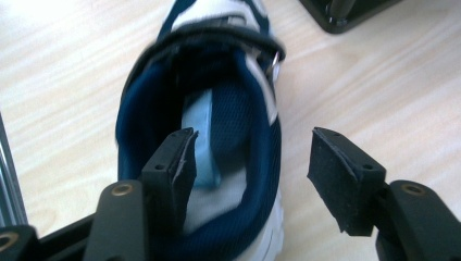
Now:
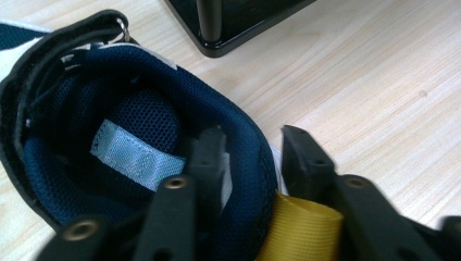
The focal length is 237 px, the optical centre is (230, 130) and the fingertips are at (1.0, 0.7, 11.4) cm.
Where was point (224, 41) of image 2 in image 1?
[348, 19]
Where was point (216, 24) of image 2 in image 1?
[348, 1]
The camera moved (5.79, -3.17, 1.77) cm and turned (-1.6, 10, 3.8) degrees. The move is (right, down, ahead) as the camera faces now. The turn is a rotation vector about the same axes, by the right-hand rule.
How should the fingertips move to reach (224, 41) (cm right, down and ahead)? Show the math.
Same point in image 1: (348, 19)
Lens distortion: small
With the camera's turn undone = (348, 19) rotated by (1.6, -10, -3.8) degrees = (294, 12)
Disparity in x = 294 - 224 = 70 px
Pixels from centre = 294 - 230 = 64 px
Depth = (focal length * move right - pixels from centre * move ahead) / disparity = (237 * 5.79 - 64 * 1.77) / 70 = (1372.23 - 113.28) / 70 = 1258.95 / 70 = 18.0 cm
Right of the camera = (x - centre x) * depth / focal length = (224 - 230) * 18.0 / 237 = -0.5 cm
Down from the camera = (y - centre y) * depth / focal length = (41 - 130) * 18.0 / 237 = -6.8 cm
Offset = (right, down, depth) - fingertips = (-0.5, -6.8, 18.0) - (1.0, 0.7, 11.4) = (-1.5, -7.5, 6.6) cm
Between the fingers? no
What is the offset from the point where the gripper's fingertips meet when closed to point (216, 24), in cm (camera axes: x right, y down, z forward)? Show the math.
Same point in image 1: (348, 1)
Lens distortion: small
With the camera's turn undone = (348, 1) rotated by (1.6, -10, -3.8) degrees = (293, -5)
Disparity in x = 293 - 216 = 77 px
Pixels from centre = 293 - 230 = 63 px
Depth = (focal length * move right - pixels from centre * move ahead) / disparity = (237 * 5.79 - 63 * 1.77) / 77 = (1372.23 - 111.51) / 77 = 1260.72 / 77 = 16.4 cm
Right of the camera = (x - centre x) * depth / focal length = (216 - 230) * 16.4 / 237 = -1.0 cm
Down from the camera = (y - centre y) * depth / focal length = (24 - 130) * 16.4 / 237 = -7.3 cm
Offset = (right, down, depth) - fingertips = (-1.0, -7.3, 16.4) - (1.0, 0.7, 11.4) = (-2.0, -8.0, 5.0) cm
Between the fingers? no
